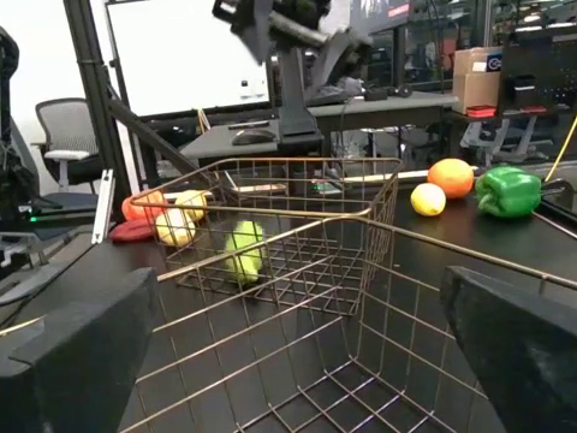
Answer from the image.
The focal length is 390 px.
Please compute the straight-line distance between pixel (515, 253) and pixel (45, 404).
Options: 551 mm | 1070 mm
551 mm
Compare the depth of pixel (192, 81) and pixel (45, 404). Which is farther?
Options: pixel (45, 404) | pixel (192, 81)
pixel (192, 81)
pixel (515, 253) or pixel (129, 304) nearer to camera
Options: pixel (515, 253) | pixel (129, 304)
pixel (129, 304)
What's the distance between pixel (319, 292) and pixel (154, 141)?
Options: 315 mm | 204 mm | 487 mm | 753 mm
487 mm
Does pixel (426, 41) fall at a range of less than 2000 mm from the camera?
Options: Yes | No
No
